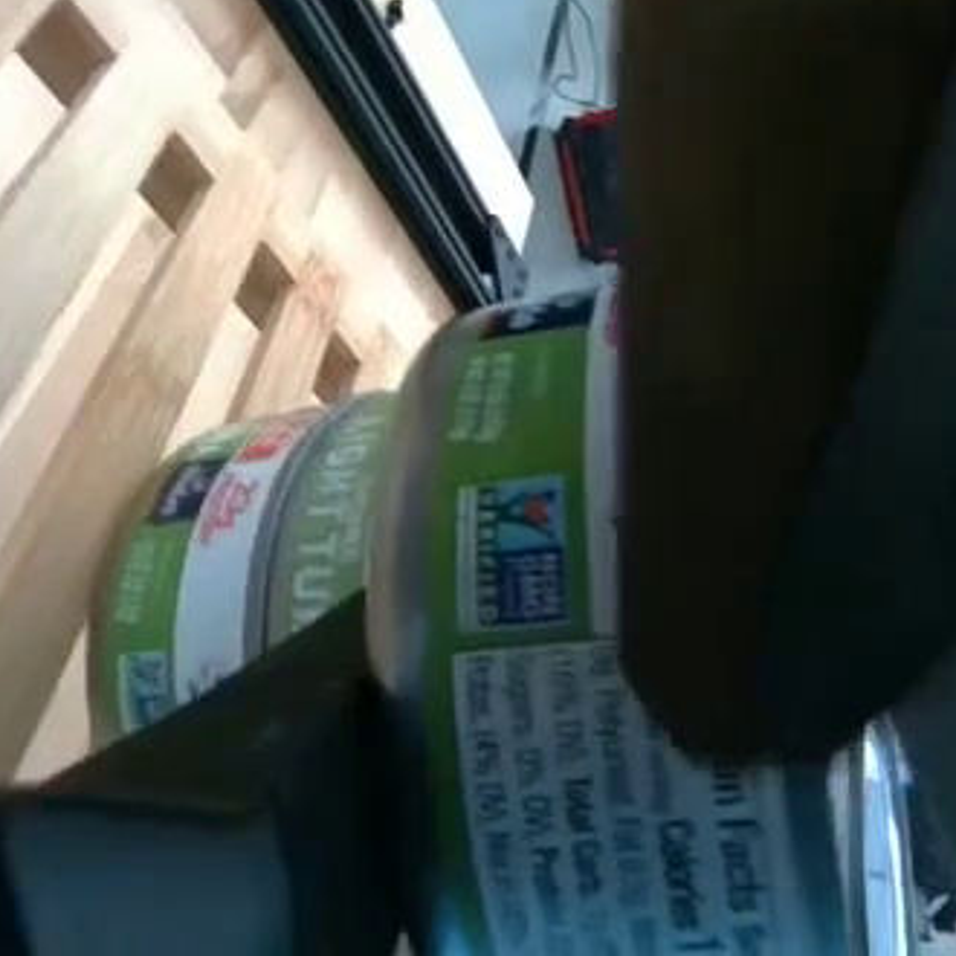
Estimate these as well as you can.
Compared with the jaws, the green-labelled can @ column 525, row 609 is off to the left.
